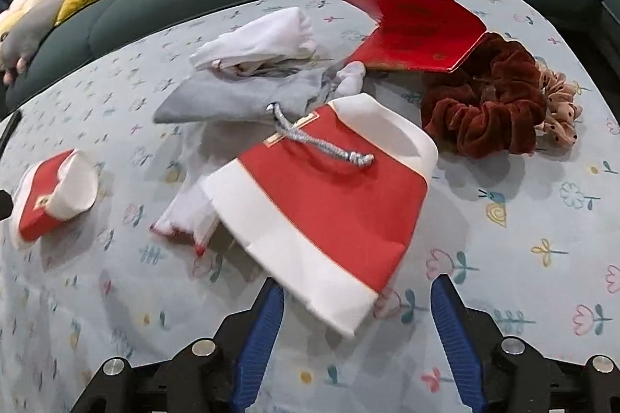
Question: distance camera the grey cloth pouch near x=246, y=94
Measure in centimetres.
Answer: Around 16.3 centimetres

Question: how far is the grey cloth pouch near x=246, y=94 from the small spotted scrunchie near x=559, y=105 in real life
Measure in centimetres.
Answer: Around 18.3 centimetres

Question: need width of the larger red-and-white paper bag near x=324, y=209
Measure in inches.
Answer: Around 3.2 inches

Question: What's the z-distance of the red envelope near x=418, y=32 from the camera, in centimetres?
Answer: Around 18.7 centimetres

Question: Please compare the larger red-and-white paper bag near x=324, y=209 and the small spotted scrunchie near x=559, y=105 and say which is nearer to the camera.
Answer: The larger red-and-white paper bag

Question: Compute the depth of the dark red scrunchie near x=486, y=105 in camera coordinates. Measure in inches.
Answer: Around 5.9 inches

